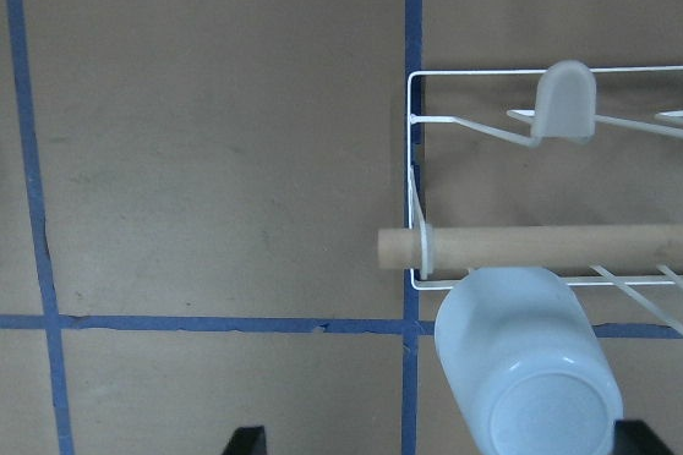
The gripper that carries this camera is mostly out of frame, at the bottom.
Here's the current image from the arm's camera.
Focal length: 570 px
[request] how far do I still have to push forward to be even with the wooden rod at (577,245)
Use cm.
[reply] 2.8
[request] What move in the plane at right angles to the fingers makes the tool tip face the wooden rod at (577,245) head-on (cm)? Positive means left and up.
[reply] [-4.7, 5.0]
